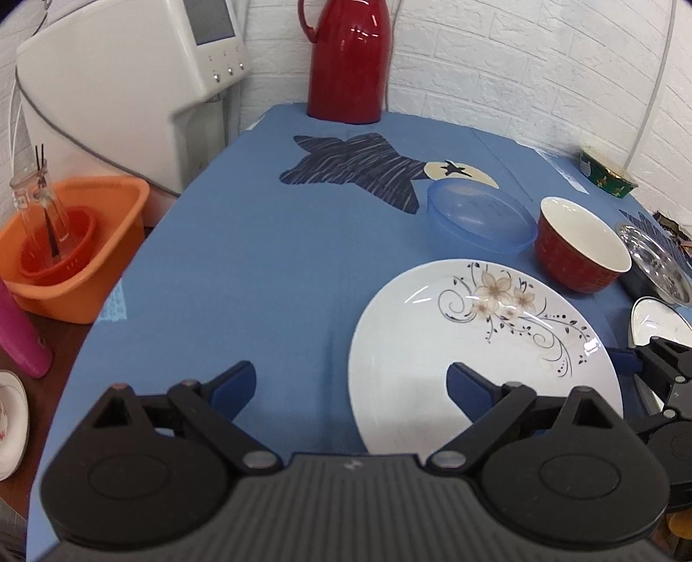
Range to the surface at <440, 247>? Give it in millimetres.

277 mm

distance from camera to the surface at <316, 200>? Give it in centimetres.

30.6 cm

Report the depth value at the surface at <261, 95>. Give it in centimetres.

56.1 cm

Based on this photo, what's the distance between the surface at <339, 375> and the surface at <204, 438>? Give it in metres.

0.121 m

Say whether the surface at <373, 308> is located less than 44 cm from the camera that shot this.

yes

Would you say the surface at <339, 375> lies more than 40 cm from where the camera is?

no

